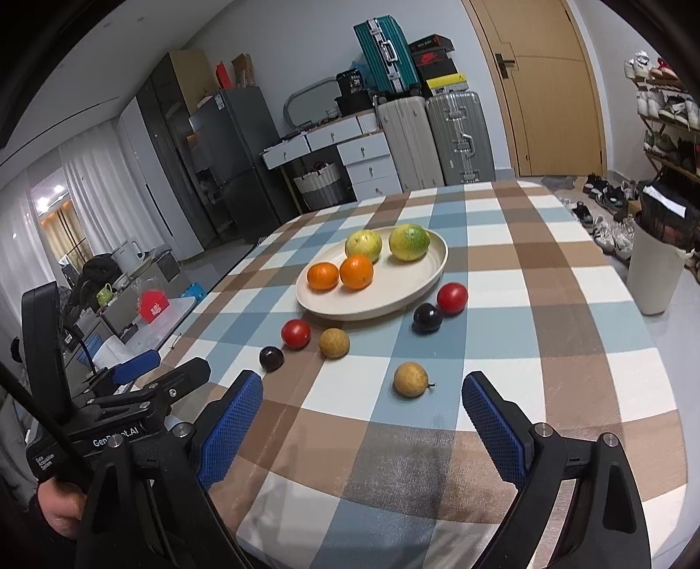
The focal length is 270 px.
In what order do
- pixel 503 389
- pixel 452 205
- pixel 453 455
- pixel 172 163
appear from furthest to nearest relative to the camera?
pixel 172 163, pixel 452 205, pixel 503 389, pixel 453 455

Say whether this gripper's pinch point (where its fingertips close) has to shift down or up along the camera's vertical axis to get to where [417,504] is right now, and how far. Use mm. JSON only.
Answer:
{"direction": "down", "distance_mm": 89}

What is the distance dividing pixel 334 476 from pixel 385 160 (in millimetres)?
1840

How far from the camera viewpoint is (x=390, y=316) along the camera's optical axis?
0.282 m

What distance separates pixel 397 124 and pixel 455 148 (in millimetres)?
398

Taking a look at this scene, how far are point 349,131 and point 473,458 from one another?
190.3cm

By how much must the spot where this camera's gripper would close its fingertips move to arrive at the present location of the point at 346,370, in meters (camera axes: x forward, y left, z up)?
(0.113, 0.017, -0.025)

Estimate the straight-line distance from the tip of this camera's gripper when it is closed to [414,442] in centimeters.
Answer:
8.0

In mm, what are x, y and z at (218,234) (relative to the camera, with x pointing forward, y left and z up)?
(2627, 1623, 772)

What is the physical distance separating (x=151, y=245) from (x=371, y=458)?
152.05 inches

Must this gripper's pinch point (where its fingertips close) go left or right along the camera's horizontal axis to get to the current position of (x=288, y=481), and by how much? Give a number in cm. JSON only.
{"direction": "left", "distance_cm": 5.7}

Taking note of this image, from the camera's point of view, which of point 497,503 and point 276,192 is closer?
point 497,503

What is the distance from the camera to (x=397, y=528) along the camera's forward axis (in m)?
0.121

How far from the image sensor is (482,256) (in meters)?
0.316

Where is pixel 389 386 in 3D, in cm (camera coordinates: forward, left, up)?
(21.4, -2.1, -6.8)

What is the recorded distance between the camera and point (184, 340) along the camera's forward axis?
0.392 metres

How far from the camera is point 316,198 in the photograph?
76.48 inches

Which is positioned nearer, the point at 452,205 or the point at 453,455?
the point at 453,455

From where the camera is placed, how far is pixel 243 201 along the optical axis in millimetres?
2136

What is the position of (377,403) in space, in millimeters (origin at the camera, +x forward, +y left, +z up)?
(204, -12, -79)

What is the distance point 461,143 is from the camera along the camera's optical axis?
1375 millimetres

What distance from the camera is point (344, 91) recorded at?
1398 millimetres

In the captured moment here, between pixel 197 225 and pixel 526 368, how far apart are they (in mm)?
3303

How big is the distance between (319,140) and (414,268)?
1.750 m

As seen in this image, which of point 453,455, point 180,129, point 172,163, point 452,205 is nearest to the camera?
point 453,455

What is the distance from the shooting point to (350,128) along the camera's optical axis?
1.541 m
